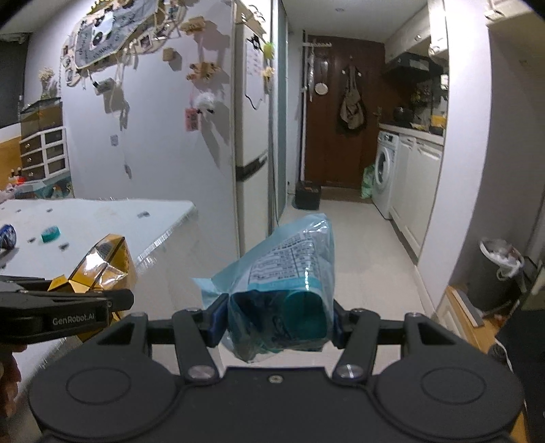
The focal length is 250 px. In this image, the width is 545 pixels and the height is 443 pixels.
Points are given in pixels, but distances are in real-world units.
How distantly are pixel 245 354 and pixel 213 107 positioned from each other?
1.01 metres

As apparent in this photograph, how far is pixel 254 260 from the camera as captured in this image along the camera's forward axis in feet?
0.44

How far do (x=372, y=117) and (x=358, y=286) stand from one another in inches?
86.57

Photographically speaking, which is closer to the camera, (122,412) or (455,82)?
(122,412)

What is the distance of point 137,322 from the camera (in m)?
0.08

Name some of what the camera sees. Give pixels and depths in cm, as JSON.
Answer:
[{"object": "dark bag-lined waste bin", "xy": [494, 276], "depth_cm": 78.2}, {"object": "light blue plastic snack bag", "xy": [283, 283], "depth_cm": 10.7}]

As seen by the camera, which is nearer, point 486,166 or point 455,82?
point 486,166

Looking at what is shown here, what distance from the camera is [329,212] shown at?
2.53 meters

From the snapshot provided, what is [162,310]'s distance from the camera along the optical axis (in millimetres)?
414

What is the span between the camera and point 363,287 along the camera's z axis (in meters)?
1.48

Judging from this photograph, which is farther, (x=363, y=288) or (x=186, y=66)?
(x=363, y=288)

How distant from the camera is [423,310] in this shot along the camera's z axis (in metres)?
1.27

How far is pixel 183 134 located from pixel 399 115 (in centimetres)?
227.6

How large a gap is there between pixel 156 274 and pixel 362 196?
9.400ft

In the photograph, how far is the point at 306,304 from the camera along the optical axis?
0.330 feet

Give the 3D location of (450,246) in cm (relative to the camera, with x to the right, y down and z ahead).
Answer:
(87.3, 5.2, 107.7)

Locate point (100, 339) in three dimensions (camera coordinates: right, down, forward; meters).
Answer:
(-0.059, 0.034, 0.064)

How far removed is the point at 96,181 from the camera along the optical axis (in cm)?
118.9
